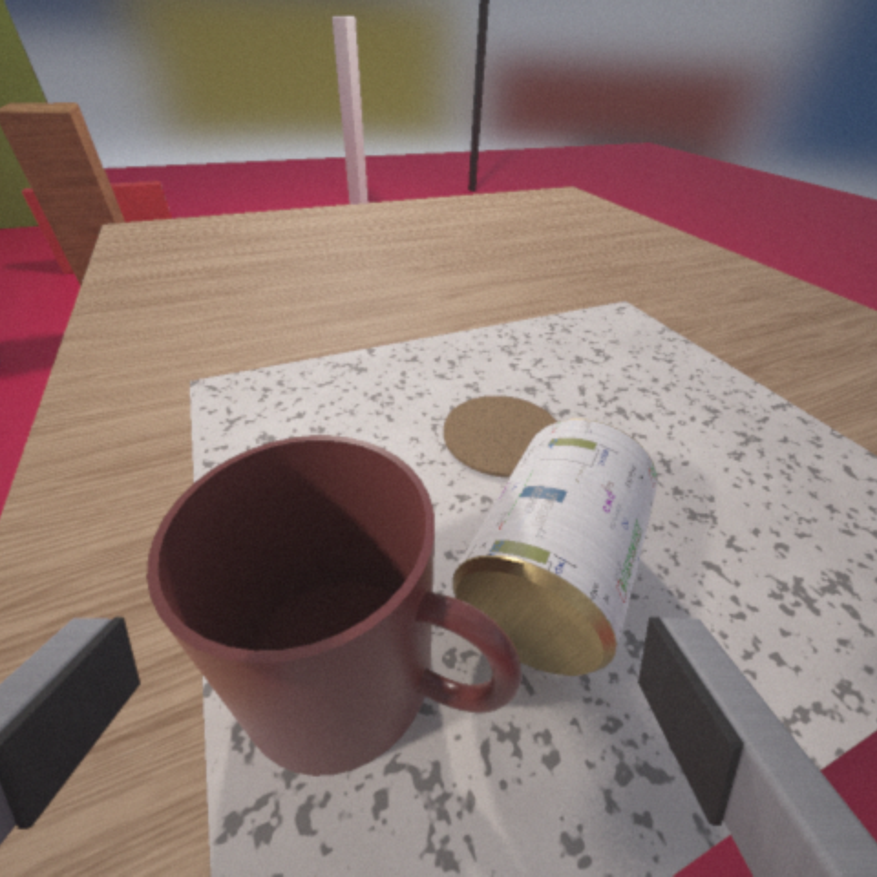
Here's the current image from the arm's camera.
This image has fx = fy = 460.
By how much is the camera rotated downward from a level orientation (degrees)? 41
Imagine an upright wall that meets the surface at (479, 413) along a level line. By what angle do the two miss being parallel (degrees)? 90
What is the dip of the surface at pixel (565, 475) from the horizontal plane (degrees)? 11
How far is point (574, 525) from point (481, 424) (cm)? 17
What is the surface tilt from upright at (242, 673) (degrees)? 0
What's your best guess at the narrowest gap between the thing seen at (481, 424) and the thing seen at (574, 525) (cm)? 2
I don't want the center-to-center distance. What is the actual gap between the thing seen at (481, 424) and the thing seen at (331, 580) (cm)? 11
